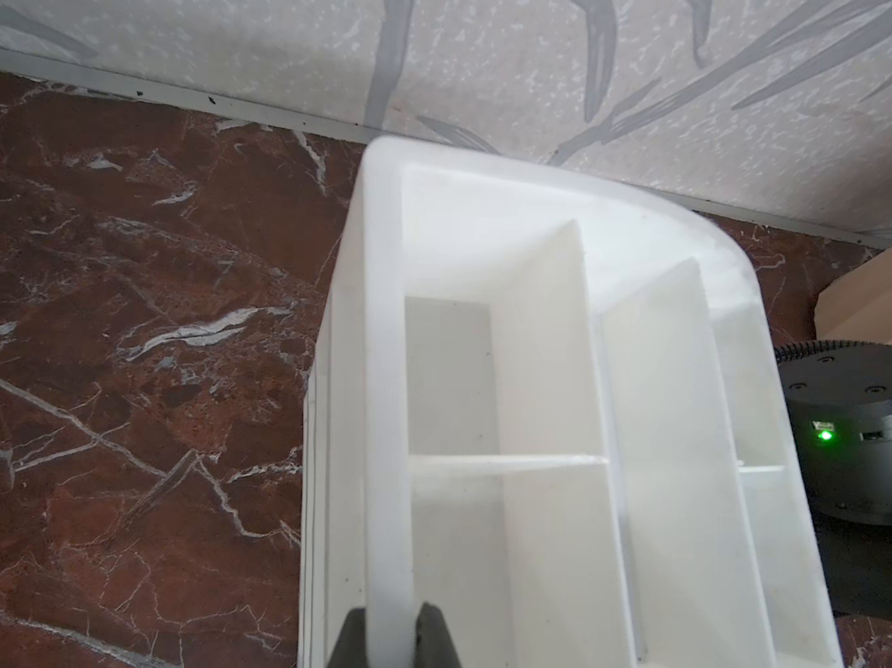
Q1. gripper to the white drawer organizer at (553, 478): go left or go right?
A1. Hmm, right.

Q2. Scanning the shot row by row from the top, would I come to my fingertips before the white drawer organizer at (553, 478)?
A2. No.

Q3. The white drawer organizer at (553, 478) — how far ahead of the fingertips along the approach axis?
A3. About 4.0 centimeters along the axis.

